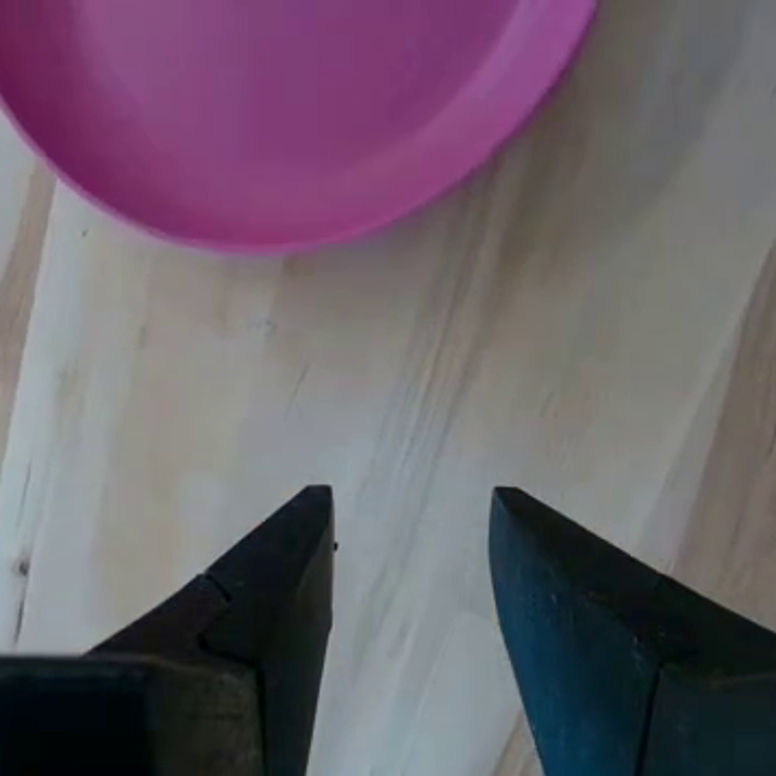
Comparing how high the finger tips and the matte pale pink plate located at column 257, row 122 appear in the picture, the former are lower.
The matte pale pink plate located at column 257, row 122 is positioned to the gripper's left.
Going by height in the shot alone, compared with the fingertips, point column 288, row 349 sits higher.
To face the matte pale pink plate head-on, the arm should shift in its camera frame up.
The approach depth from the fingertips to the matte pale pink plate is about 13.7 cm.
